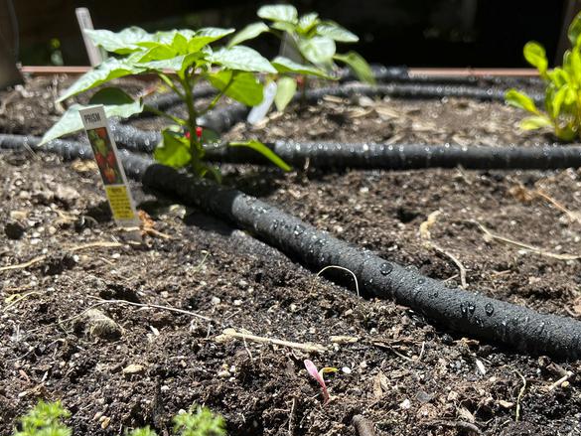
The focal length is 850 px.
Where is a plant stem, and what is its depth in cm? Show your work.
Pixel: (192, 124)
Edges: (188, 70), (199, 176)
Size in pixels = √((199 − 188)² + (176 − 70)²) = 107 px
Actual size ≈ 7.3 cm
Distance from the camera = focal length × actual size ÷ size in pixels = 850 × 7.3 ÷ 107 = 58.0 cm
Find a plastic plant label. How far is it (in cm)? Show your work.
Pixel: (109, 166)
Edges: (90, 106), (129, 225)
Size in pixels = √((129 − 90)² + (225 − 106)²) = 125 px
Actual size ≈ 7.5 cm
Distance from the camera = focal length × actual size ÷ size in pixels = 850 × 7.5 ÷ 125 = 51.0 cm
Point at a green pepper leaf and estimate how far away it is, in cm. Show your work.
Pixel: (101, 97)
Edges: (40, 141), (132, 98)
Size in pixels = √((132 − 40)² + (141 − 98)²) = 102 px
Actual size ≈ 6.3 cm
Distance from the camera = focal length × actual size ÷ size in pixels = 850 × 6.3 ÷ 102 = 52.5 cm
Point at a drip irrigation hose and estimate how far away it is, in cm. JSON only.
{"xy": [430, 152], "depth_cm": 64.5}
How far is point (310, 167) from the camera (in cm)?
63.3
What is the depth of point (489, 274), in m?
0.508
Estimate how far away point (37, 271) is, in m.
0.487
